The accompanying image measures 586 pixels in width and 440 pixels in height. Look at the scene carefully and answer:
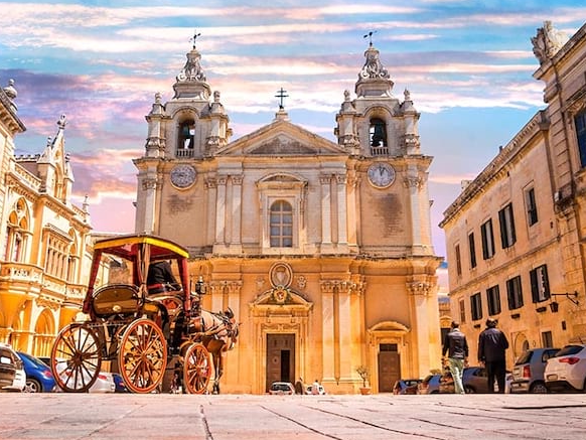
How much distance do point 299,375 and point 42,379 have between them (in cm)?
1444

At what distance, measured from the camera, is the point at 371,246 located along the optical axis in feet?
95.6

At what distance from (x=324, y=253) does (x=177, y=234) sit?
7938 millimetres

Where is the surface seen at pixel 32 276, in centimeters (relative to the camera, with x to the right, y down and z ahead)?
(-1064, 230, 2298)

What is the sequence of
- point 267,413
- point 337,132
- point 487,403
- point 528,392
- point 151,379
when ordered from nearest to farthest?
1. point 267,413
2. point 487,403
3. point 151,379
4. point 528,392
5. point 337,132

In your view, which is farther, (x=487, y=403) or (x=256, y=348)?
(x=256, y=348)

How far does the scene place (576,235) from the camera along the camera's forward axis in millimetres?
16953

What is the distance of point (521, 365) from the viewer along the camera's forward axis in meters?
14.5

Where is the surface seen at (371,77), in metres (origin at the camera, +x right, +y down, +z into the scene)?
(4.51, -8.26, 32.50)

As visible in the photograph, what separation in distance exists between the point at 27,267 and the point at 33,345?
3.87m

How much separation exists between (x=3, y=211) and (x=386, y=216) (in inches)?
707

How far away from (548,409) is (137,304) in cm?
580

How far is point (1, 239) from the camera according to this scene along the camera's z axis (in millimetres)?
22199

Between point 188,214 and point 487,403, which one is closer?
point 487,403

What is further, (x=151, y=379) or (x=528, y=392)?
(x=528, y=392)

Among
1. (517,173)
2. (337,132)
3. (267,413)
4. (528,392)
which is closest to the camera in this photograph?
(267,413)

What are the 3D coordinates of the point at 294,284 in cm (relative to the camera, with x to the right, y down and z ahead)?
(8, 321, 2803)

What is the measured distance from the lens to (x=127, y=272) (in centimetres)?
3767

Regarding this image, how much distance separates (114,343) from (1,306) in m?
16.1

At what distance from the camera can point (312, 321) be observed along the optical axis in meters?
27.6

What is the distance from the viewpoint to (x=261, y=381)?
26.8m

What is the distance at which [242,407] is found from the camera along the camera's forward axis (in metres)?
5.90

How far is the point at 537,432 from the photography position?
3304mm
